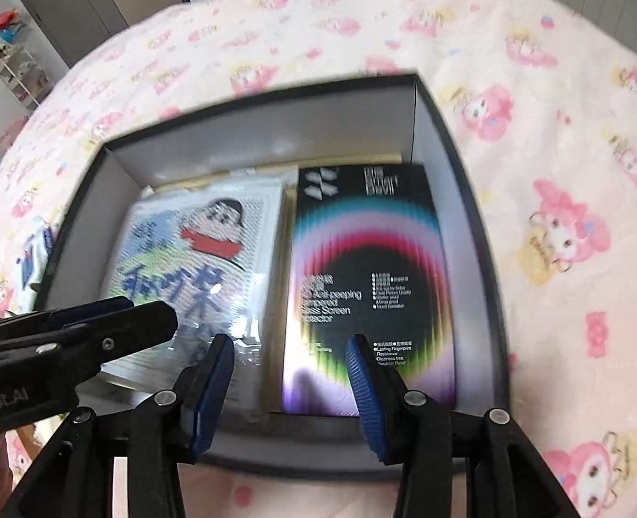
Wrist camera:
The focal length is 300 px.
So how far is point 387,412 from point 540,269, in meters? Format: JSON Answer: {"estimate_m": 0.180}
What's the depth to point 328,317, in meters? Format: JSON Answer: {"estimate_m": 0.177}
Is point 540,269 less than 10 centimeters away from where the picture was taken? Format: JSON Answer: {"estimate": false}
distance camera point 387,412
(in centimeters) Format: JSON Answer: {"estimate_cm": 7.2}
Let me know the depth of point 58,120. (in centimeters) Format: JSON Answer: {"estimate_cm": 52.1}
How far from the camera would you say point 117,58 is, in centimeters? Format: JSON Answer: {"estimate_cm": 58.3}
